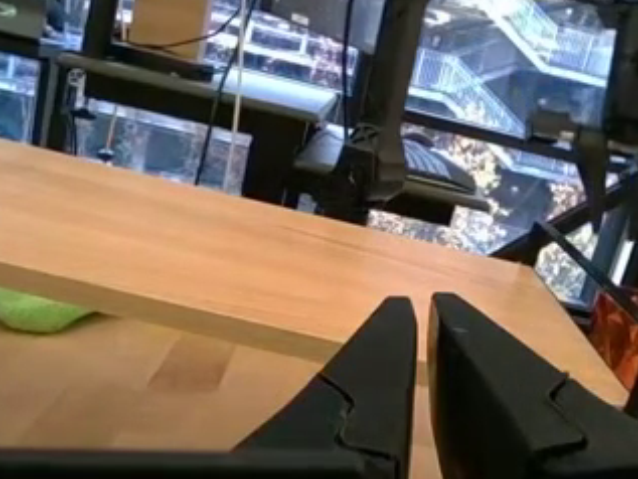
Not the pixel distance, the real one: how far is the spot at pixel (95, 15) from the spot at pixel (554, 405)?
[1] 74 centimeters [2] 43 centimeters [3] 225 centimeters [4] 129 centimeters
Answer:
[4]
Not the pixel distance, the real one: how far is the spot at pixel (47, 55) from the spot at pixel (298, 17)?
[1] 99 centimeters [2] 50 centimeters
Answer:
[1]
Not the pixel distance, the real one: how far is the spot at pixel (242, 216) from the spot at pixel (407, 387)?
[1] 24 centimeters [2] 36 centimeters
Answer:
[2]
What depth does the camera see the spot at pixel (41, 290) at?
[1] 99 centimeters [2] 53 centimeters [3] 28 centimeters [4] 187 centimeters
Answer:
[3]
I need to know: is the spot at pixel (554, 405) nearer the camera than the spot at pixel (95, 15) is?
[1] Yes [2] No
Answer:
[1]
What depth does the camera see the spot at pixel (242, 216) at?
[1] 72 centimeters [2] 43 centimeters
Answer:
[2]
